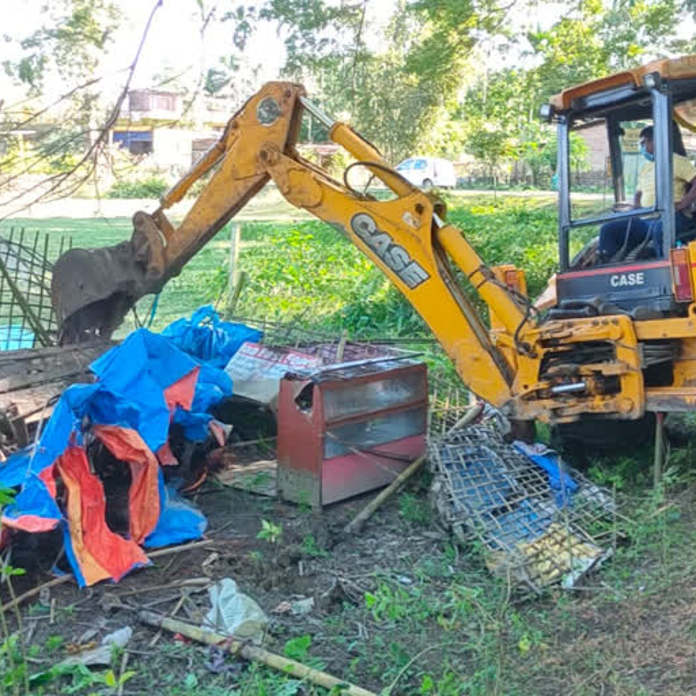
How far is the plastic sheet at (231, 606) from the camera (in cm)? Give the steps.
Endpoints: (208, 605), (268, 619)
Real size ≈ 27.7 cm
Size in pixels = sqrt((268 - 208)^2 + (619 - 605)^2) = 62 px
Focal length ≈ 900 px
Depth = focal length * real size / size in pixels = 900 * 27.7 / 62 = 402.1 cm
